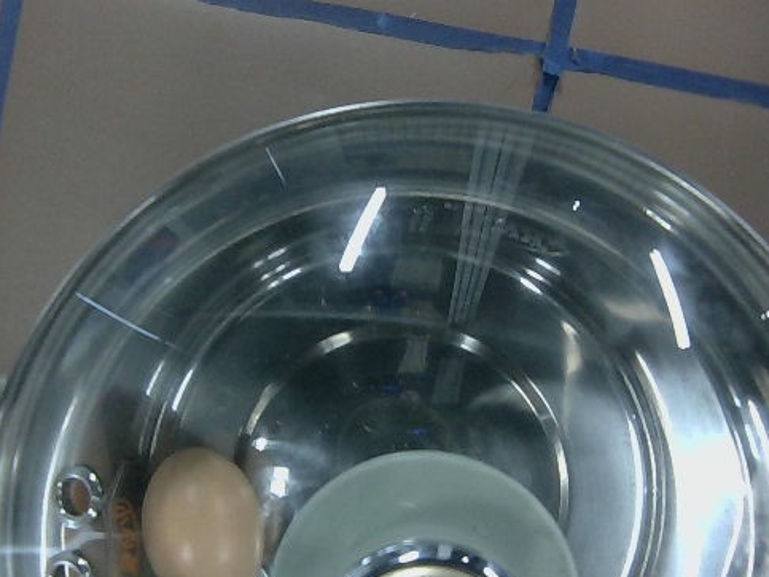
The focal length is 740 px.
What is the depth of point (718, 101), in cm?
33.1
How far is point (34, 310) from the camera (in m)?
0.335
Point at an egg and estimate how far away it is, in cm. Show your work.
Position in the image: (199, 510)
Edges: (142, 529), (261, 529)
Apparent size = 261 - 142 = 119 px
Real size ≈ 4.2 cm
Depth = focal length * real size / apparent size = 740 * 4.2 / 119 = 26.1 cm
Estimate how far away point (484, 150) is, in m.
0.211
